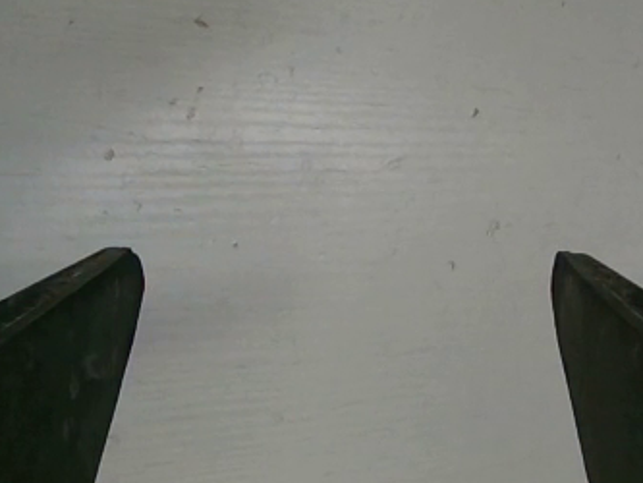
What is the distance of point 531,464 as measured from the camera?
330 mm

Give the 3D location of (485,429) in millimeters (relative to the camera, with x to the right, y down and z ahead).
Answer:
(67, 76, 309)

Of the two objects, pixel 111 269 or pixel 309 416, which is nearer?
pixel 111 269

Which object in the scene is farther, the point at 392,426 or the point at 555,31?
the point at 392,426

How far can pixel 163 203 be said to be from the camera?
0.218 m

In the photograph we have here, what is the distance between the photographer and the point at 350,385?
0.892 ft

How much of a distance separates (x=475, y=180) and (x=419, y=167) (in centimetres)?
2.3

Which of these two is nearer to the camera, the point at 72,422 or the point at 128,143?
the point at 72,422

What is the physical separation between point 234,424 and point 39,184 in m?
0.105

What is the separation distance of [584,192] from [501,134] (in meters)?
0.048

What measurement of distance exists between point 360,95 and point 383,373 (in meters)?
0.104

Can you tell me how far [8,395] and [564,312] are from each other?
3.72 inches

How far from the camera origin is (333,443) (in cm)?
28.0

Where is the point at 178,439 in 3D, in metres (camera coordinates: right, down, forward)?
(-0.046, 0.063, 0.254)

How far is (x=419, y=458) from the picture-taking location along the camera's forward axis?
301 mm

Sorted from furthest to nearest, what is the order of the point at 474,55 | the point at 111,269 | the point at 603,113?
the point at 603,113, the point at 474,55, the point at 111,269

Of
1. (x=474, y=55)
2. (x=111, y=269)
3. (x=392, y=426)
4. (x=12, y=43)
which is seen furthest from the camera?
(x=392, y=426)

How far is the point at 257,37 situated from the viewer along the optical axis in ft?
0.678

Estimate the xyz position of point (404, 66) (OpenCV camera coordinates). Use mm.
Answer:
(25, -53, 227)

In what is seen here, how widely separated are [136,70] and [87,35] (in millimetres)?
15

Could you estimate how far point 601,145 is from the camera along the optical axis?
0.270m

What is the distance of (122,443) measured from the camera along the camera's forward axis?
0.808 feet

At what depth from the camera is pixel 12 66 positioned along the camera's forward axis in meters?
0.188
